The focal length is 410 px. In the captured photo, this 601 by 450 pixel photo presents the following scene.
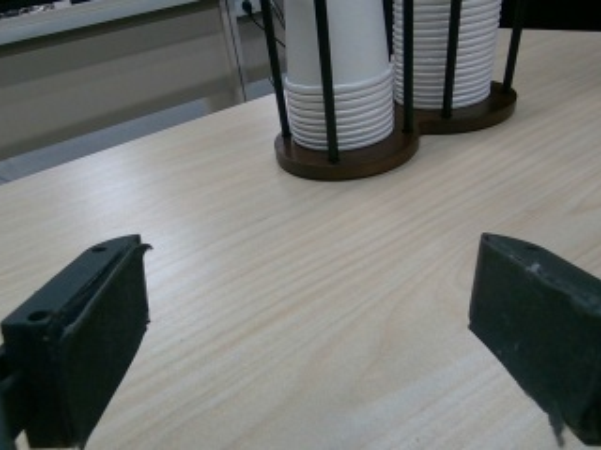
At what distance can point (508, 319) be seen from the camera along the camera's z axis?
8.5cm

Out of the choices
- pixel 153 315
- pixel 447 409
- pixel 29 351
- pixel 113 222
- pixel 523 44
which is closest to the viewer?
pixel 29 351

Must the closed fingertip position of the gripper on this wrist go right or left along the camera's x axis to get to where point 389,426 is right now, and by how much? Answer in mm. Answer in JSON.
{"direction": "right", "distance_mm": 25}

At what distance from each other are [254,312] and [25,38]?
4.629ft

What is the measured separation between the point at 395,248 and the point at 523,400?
3.49 inches

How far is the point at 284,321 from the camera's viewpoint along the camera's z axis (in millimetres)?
174

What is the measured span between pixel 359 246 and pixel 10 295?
190 mm

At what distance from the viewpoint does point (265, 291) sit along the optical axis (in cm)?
19.1

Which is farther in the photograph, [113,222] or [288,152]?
[288,152]

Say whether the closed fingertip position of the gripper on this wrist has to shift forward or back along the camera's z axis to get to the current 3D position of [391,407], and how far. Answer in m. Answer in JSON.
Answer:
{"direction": "forward", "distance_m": 0.022}

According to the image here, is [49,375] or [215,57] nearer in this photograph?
[49,375]

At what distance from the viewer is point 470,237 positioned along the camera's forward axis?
0.677 feet

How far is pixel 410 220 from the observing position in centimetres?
22.4

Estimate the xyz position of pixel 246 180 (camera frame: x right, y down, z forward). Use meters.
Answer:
(-0.039, -0.031, 0.290)

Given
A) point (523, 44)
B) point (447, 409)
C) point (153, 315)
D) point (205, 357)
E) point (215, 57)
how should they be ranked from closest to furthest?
point (447, 409)
point (205, 357)
point (153, 315)
point (523, 44)
point (215, 57)

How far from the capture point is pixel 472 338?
0.512 ft

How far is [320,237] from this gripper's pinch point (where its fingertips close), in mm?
108

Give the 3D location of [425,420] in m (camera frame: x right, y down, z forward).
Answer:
(0.039, 0.062, 0.131)

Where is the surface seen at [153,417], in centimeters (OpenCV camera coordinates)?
(-5.3, 6.9, 14.2)

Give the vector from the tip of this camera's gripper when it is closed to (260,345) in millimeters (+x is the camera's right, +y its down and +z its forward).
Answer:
(-20, 42, 51)

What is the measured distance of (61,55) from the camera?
1241mm

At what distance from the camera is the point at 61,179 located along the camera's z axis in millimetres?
338

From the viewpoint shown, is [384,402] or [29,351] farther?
[384,402]

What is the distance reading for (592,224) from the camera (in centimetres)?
20.3

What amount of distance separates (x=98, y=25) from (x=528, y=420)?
1.50 metres

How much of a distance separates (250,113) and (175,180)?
0.14 metres

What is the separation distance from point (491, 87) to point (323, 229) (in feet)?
0.72
